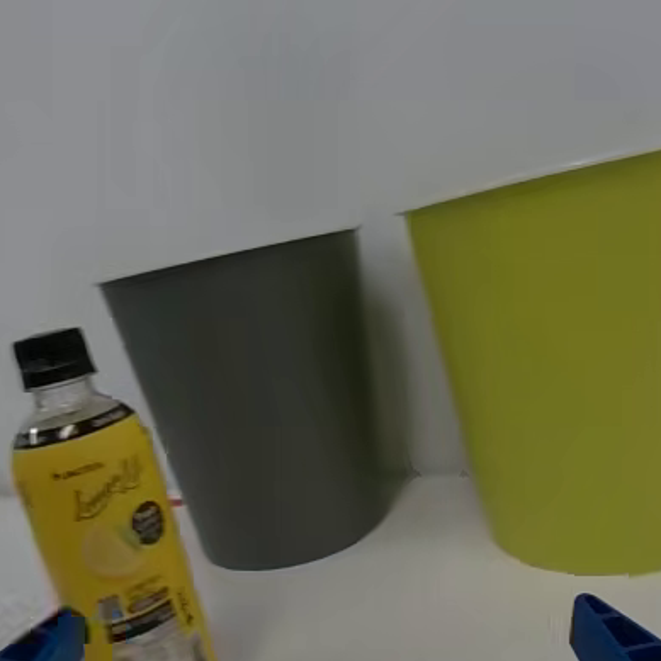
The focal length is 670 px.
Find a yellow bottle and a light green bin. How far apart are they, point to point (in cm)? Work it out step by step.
Yellow bottle: at (112, 573), depth ≈ 28.9 cm
Light green bin: at (593, 366), depth ≈ 35.6 cm
Offset in the image plane ≈ 25.5 cm
Depth offset = 35.6 - 28.9 = 6.7 cm
Straight-line distance = sqrt(offset in the image plane^2 + depth offset^2) = sqrt(25.5^2 + 6.7^2) = 26.4 cm
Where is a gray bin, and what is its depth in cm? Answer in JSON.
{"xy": [254, 393], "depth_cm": 44.9}
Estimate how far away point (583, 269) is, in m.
0.336
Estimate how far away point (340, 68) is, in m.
0.519
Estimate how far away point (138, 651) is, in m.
0.300
